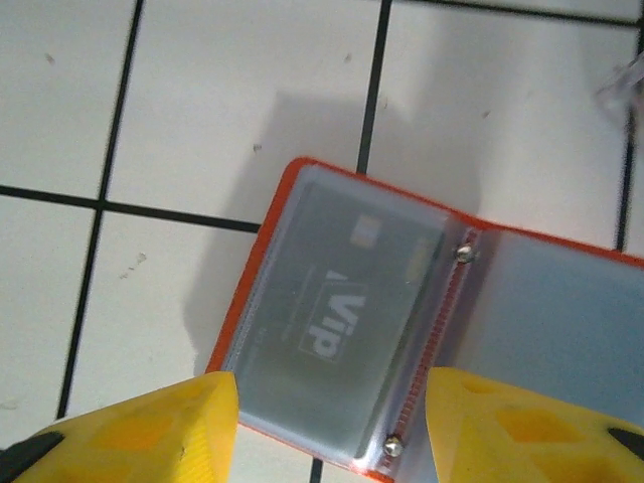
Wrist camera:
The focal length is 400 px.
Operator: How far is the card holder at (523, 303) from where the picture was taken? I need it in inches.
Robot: The depth is 5.2 in.
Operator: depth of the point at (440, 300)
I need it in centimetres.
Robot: It's about 14.2 cm away.
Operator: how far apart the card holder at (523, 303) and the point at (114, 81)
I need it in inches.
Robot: About 7.0 in.
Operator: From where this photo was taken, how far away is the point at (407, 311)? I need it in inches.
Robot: Approximately 5.5 in.
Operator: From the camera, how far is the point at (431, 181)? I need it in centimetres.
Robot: The point at (431, 181) sits about 15.2 cm away.
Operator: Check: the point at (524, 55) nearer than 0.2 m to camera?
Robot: yes
